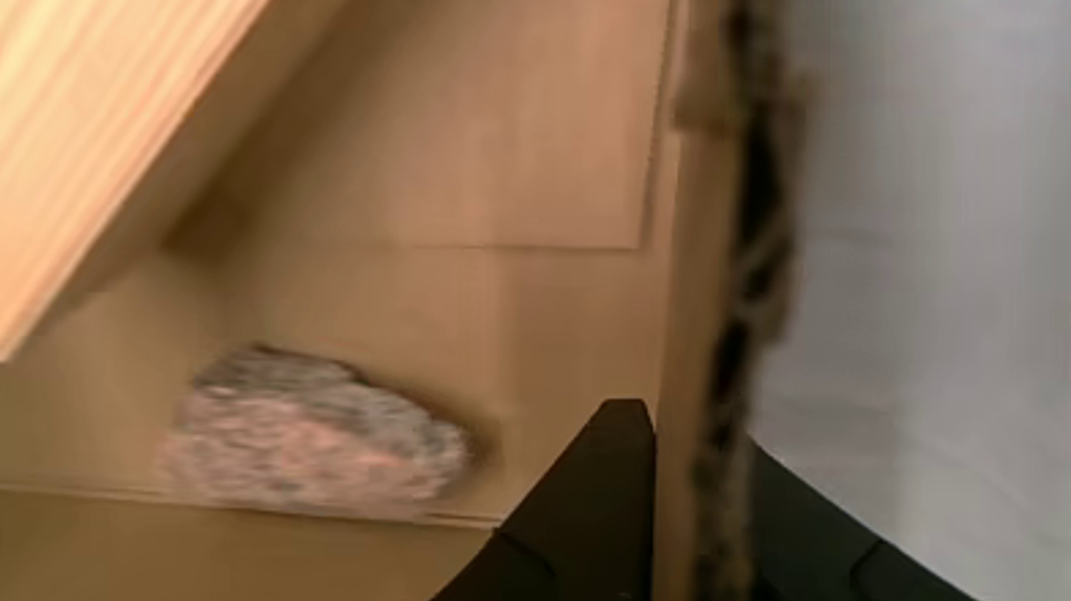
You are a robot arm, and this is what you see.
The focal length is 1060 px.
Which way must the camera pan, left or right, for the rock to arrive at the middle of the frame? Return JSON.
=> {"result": "left"}
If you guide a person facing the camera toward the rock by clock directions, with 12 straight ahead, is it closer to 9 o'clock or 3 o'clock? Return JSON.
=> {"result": "3 o'clock"}
